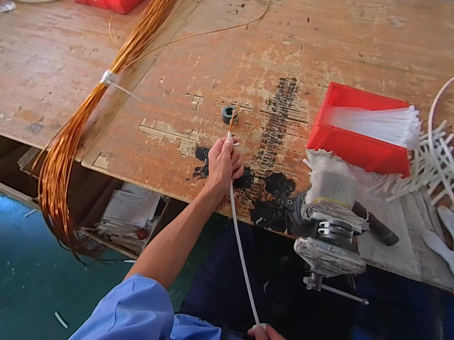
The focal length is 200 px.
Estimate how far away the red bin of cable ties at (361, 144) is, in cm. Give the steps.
Edges: (310, 134), (409, 161)
Physical span: about 26.3 cm
Span in pixels = sqrt((409 - 310)^2 + (161 - 134)^2) = 103 px
Distance = focal length * physical span / span in pixels = 200 * 26.3 / 103 = 51.1 cm
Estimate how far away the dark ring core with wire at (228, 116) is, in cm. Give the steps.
Edges: (229, 105), (229, 124)
Physical span: about 5.4 cm
Span in pixels = 124 - 105 = 19 px
Distance = focal length * physical span / span in pixels = 200 * 5.4 / 19 = 56.8 cm
